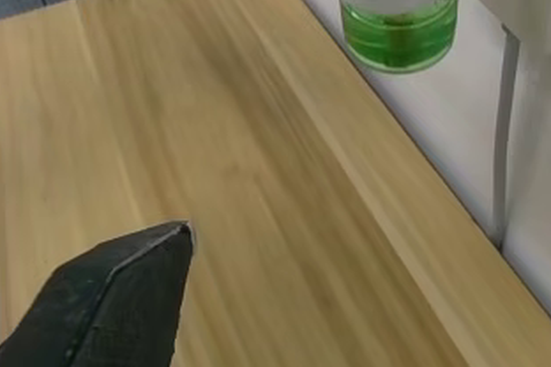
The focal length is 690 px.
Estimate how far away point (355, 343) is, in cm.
38.7
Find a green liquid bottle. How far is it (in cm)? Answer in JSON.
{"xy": [401, 29], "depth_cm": 21.5}
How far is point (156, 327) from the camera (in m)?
0.089
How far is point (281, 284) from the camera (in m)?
0.420
